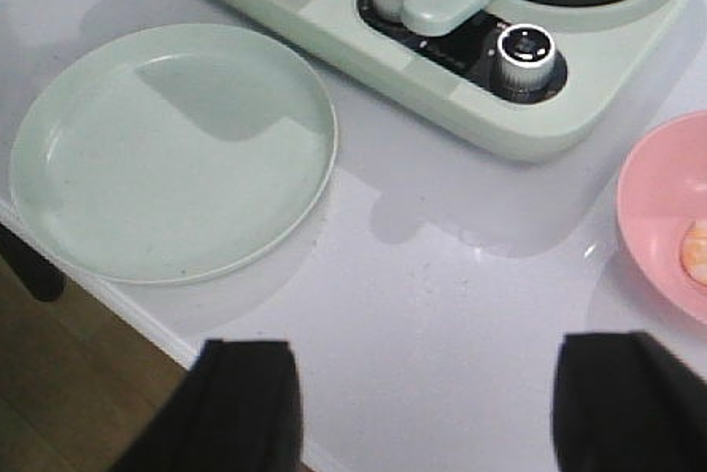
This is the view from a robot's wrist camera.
What would you say the width of the plate at pixel (173, 154) is in centimeters?
18.3
How far from the plate at pixel (173, 154) is the shrimp at pixel (704, 264) in centimeters?
30.8
Find the depth of the plate at pixel (173, 154). Give it in centimeters.
46.7
